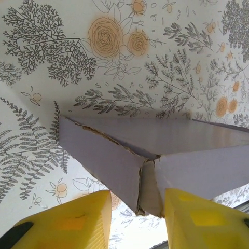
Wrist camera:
Operator: Operator question: is the box at 185,148 on the right of the gripper? Reply YES or NO.
Robot: YES
Operator: Project the fingertip-to-box at 185,148 vector onto the approach axis: how long is it (inches)?
Robot: 1.2 in
Operator: by how far is the box at 185,148 above or below the gripper axis in the wrist cam image
(Unit: inches)
Robot: up 0.3 in
